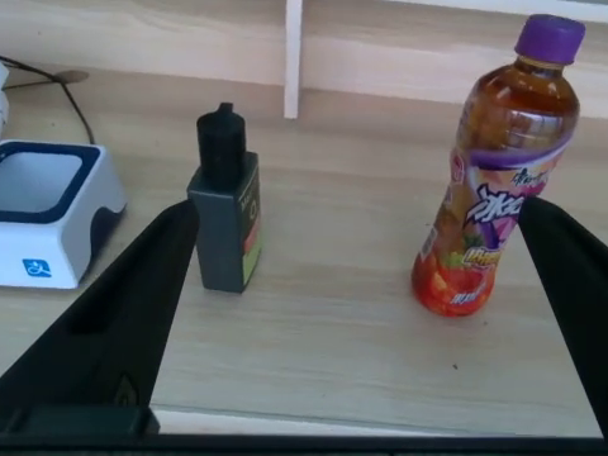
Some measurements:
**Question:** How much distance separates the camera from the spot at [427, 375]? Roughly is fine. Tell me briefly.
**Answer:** The depth of the spot at [427, 375] is 30 centimetres.

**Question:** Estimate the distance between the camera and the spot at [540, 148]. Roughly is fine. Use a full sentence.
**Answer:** The z-distance from the camera to the spot at [540, 148] is 22 centimetres.

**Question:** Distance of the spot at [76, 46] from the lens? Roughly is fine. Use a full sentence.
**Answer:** In camera coordinates, the spot at [76, 46] has a depth of 66 centimetres.

